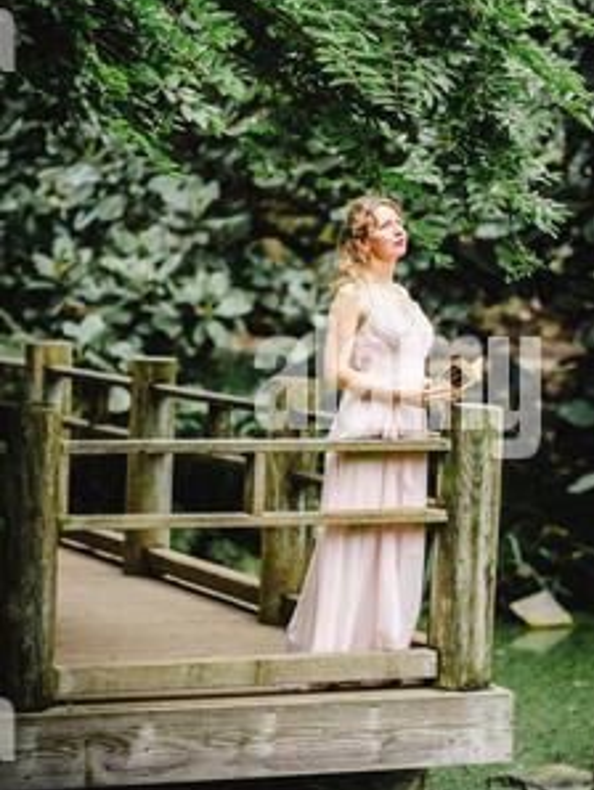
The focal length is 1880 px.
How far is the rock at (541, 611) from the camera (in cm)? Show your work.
Edges: (510, 610), (568, 611)
True size ~ 32.1 cm
Size in pixels = sqrt((568 - 510)**2 + (611 - 610)**2) = 58 px
Depth = focal length * true size / size in pixels = 1880 * 32.1 / 58 = 1040.5 cm
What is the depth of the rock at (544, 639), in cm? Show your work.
Edges: (510, 643), (565, 640)
True size ~ 29.3 cm
Size in pixels = sqrt((565 - 510)**2 + (643 - 640)**2) = 55 px
Depth = focal length * true size / size in pixels = 1880 * 29.3 / 55 = 1001.5 cm
